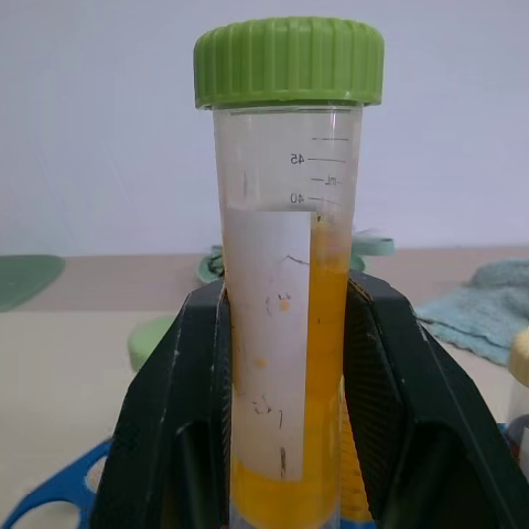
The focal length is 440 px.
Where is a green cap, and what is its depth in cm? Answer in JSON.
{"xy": [293, 57], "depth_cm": 6.4}
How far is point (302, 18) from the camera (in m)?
0.064
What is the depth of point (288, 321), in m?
0.078
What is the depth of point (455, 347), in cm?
36.1
